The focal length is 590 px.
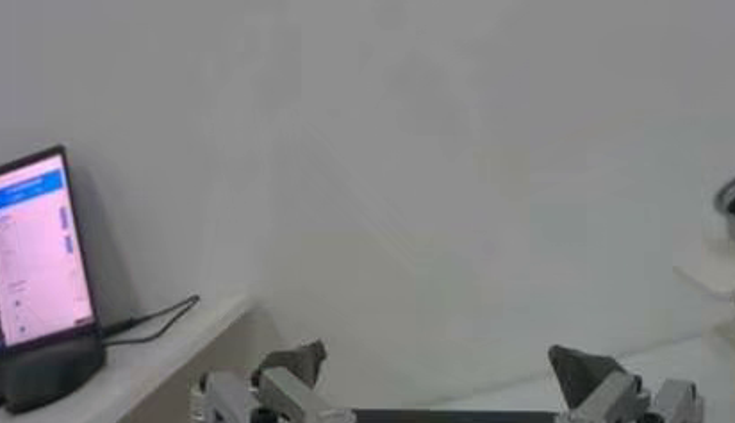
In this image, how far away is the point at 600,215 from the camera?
669 millimetres

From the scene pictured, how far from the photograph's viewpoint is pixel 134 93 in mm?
766

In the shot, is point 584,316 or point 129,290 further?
point 129,290

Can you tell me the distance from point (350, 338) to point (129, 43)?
1.513 ft

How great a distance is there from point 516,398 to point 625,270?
19.9 cm

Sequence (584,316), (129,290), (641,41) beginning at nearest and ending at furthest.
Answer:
(641,41), (584,316), (129,290)

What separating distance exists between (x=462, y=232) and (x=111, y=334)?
457 millimetres

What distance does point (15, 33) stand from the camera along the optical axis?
788mm

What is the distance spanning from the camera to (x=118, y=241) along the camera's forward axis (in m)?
0.802

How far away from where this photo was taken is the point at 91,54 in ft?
2.529

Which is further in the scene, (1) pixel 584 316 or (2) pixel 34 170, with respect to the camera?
(2) pixel 34 170

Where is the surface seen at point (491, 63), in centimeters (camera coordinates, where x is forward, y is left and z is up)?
(66.9, -14.4, 17.1)

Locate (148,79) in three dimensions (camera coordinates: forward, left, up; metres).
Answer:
(0.759, 0.272, 0.165)

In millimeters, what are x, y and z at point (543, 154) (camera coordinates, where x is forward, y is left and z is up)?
(672, -207, 67)

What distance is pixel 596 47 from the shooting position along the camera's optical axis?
2.110 ft

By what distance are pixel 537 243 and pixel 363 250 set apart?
0.213 metres

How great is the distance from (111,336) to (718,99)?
772 millimetres

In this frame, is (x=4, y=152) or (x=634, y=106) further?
(x=4, y=152)

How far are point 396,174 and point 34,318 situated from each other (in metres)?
0.489

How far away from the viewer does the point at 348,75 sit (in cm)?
70.5

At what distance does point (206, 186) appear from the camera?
2.506 feet

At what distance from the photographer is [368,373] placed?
754 millimetres

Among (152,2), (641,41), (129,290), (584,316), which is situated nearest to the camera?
(641,41)
